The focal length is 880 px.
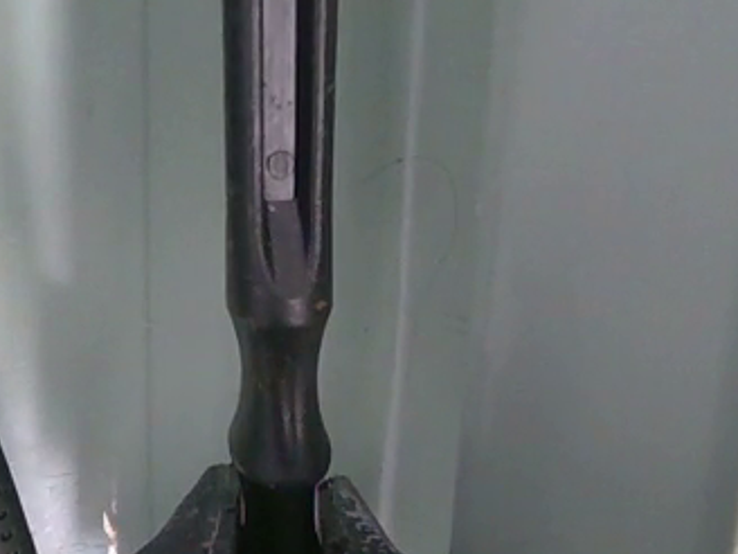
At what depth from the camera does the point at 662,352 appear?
8.2 centimetres

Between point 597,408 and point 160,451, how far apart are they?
156 millimetres

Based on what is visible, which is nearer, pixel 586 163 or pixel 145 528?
pixel 586 163

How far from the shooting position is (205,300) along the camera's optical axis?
219 millimetres

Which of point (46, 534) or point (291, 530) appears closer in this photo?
point (291, 530)

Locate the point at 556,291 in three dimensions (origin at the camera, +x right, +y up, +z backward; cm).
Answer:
(2.0, -0.2, -9.5)

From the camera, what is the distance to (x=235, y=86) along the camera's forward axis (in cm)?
9.1

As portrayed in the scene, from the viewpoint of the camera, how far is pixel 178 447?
223mm

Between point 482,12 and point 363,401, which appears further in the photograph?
point 363,401

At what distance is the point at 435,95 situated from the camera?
0.22 m

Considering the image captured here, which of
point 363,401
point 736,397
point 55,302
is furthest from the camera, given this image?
point 363,401

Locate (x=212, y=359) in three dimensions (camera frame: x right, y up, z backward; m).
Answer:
(-0.040, -0.021, -0.223)

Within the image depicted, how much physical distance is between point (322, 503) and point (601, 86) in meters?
0.07

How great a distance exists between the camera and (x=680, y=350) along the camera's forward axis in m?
0.08

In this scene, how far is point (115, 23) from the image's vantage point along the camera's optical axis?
0.20m

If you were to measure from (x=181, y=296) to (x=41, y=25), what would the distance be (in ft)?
0.23

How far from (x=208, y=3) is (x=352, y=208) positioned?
59 mm

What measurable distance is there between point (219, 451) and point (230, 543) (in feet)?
0.41

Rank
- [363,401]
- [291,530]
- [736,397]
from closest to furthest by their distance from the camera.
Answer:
1. [736,397]
2. [291,530]
3. [363,401]

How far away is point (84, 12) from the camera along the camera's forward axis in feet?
0.65

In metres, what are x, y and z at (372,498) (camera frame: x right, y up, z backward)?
(0.001, -0.063, -0.243)

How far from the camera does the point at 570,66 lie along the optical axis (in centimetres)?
9.3

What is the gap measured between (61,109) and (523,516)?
14.7 cm
